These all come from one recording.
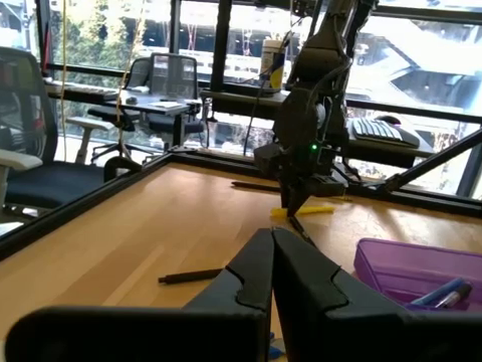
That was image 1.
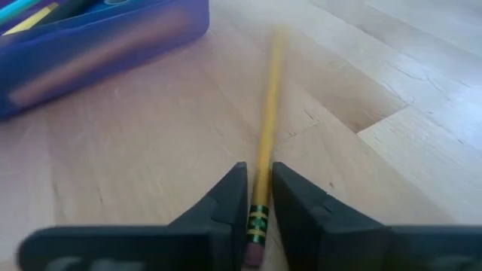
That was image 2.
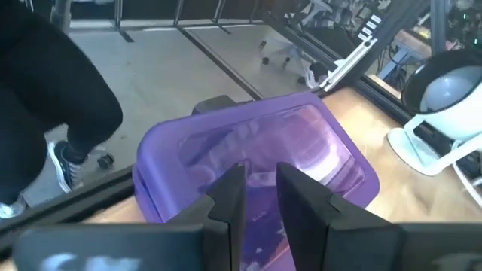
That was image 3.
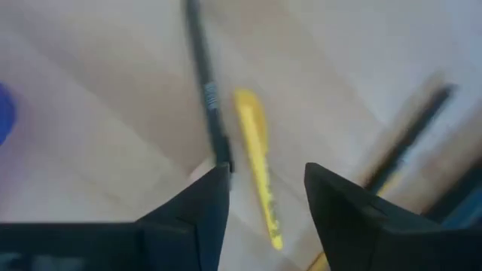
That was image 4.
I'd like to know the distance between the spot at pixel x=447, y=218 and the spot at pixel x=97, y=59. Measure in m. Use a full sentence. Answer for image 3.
As the crow flies, the spot at pixel x=447, y=218 to the spot at pixel x=97, y=59 is 1.85 m.
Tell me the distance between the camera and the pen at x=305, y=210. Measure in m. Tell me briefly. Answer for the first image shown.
The pen at x=305, y=210 sits 0.63 m from the camera.
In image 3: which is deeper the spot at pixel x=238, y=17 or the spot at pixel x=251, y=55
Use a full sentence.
Of the spot at pixel x=238, y=17 and the spot at pixel x=251, y=55, the more remote from the camera is the spot at pixel x=238, y=17.
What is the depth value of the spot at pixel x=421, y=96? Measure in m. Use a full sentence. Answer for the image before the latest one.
The spot at pixel x=421, y=96 lies at roughly 0.36 m from the camera.
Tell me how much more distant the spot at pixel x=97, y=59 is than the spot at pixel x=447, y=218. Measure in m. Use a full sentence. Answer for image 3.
The difference in camera distance, the spot at pixel x=97, y=59 minus the spot at pixel x=447, y=218, is 1.24 m.
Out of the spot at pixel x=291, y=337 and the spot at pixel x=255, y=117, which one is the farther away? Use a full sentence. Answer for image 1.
Of the spot at pixel x=291, y=337 and the spot at pixel x=255, y=117, the more remote from the camera is the spot at pixel x=255, y=117.
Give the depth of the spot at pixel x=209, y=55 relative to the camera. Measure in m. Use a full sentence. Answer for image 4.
Looking through the camera, the spot at pixel x=209, y=55 is about 0.17 m away.
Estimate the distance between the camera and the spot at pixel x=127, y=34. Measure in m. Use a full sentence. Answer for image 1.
In camera coordinates, the spot at pixel x=127, y=34 has a depth of 3.34 m.
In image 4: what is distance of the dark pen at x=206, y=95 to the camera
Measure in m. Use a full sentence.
Seen from the camera, the dark pen at x=206, y=95 lies at a depth of 0.17 m.
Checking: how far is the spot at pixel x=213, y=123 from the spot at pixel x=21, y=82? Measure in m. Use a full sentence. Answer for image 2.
The estimated distance from the spot at pixel x=21, y=82 to the spot at pixel x=213, y=123 is 0.10 m.
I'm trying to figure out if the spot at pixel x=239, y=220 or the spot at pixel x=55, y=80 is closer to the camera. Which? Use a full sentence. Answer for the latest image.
In the comparison between the spot at pixel x=239, y=220 and the spot at pixel x=55, y=80, the closer to the camera is the spot at pixel x=55, y=80.
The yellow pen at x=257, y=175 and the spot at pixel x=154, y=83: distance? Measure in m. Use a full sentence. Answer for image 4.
The 3D distance between the yellow pen at x=257, y=175 and the spot at pixel x=154, y=83 comes to 0.10 m.
